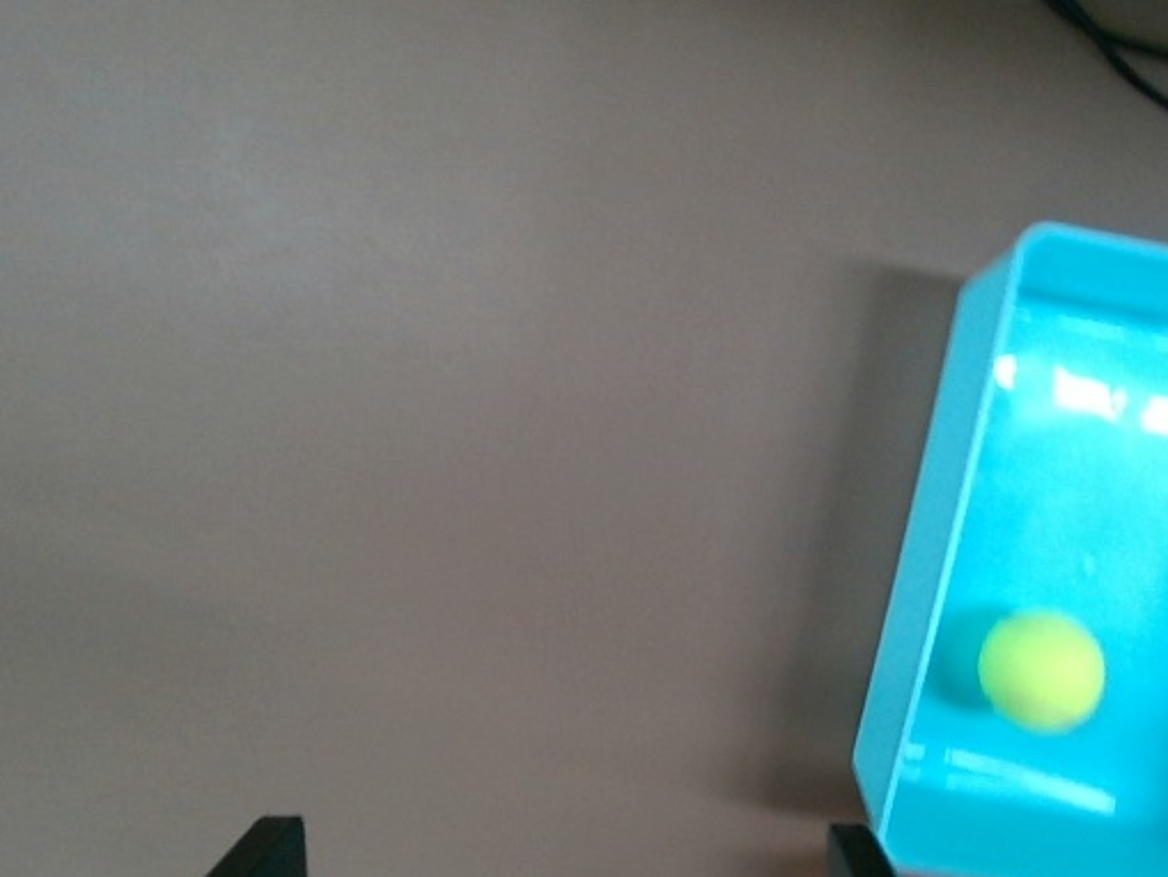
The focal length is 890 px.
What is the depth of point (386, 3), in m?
0.489
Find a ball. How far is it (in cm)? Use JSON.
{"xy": [1038, 666], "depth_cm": 47.3}
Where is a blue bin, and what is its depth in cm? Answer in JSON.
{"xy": [925, 540], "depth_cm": 47.1}
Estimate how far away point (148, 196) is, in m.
0.503
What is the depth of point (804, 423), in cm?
51.4
